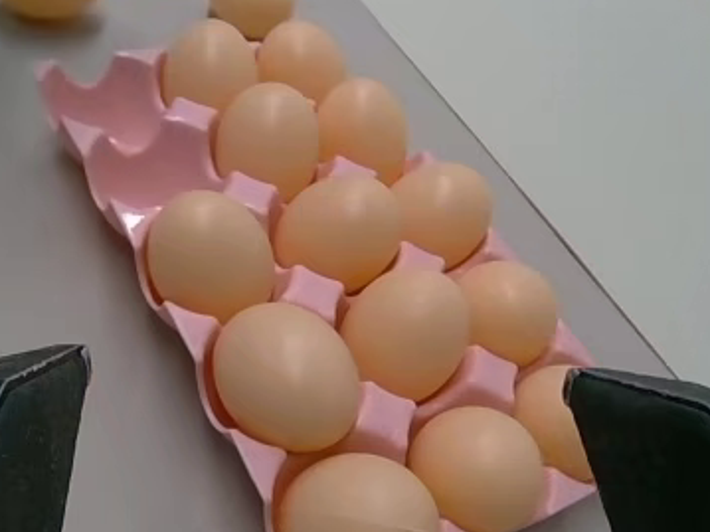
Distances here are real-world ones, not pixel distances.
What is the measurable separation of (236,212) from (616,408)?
16.9 centimetres

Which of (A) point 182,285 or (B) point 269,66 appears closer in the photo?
(A) point 182,285

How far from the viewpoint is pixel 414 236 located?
28.9 centimetres

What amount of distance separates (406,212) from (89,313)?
4.63 inches

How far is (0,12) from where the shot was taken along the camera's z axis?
352 mm

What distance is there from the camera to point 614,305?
360 mm

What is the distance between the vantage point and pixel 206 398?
0.724 feet

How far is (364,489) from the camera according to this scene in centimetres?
19.9

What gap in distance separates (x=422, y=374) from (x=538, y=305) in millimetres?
52

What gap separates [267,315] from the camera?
0.23m

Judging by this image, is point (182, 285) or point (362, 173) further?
point (362, 173)

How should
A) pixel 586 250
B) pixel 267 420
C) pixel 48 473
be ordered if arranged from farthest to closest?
1. pixel 586 250
2. pixel 267 420
3. pixel 48 473

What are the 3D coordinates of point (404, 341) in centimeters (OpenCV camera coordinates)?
(1.5, 2.3, 24.0)

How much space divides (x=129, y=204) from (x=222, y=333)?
8.0 centimetres

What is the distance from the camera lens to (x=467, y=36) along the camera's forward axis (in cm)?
49.5

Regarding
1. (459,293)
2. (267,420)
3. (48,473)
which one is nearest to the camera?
(48,473)

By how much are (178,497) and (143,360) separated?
0.05 meters

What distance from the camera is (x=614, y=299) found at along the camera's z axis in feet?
1.19

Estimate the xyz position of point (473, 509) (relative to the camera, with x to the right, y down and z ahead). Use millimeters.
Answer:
(33, 67, 215)

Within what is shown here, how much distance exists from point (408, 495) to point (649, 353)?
18.6 cm

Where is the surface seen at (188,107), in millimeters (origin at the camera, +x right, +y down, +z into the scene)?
(-63, -59, 296)

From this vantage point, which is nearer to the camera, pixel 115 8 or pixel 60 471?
pixel 60 471

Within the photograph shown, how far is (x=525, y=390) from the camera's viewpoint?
0.832 feet
